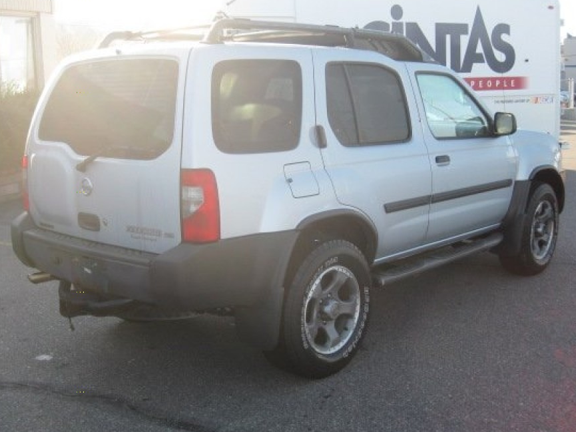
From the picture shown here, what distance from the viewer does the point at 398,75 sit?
16.4 ft

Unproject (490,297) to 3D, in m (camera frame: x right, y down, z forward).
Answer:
(1.61, 0.64, 5.86)

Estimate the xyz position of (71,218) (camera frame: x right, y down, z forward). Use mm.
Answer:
(-1235, 15, 4205)

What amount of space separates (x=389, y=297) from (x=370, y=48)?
199cm

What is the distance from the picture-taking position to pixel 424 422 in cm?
370

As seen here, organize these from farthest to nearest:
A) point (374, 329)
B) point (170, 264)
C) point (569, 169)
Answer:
point (569, 169) → point (374, 329) → point (170, 264)

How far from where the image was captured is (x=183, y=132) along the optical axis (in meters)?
3.65

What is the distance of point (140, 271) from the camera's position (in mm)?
3731

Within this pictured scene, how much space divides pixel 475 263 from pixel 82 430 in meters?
4.38

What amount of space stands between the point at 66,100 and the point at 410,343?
266 centimetres

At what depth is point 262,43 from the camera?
4.25 m

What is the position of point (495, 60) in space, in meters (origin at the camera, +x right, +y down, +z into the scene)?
(3.39, -2.54, 12.04)

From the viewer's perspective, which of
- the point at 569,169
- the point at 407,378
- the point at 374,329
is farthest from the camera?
the point at 569,169

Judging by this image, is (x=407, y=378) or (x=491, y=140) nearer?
(x=407, y=378)

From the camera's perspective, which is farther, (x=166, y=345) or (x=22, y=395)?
(x=166, y=345)

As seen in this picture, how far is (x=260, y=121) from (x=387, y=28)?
7591 mm

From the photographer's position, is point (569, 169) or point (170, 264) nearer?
point (170, 264)

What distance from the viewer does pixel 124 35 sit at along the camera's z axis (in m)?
4.94

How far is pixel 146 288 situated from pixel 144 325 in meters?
1.60

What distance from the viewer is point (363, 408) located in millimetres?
3887

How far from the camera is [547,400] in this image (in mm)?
3923

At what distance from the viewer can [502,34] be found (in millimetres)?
12089

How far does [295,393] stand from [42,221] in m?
1.84
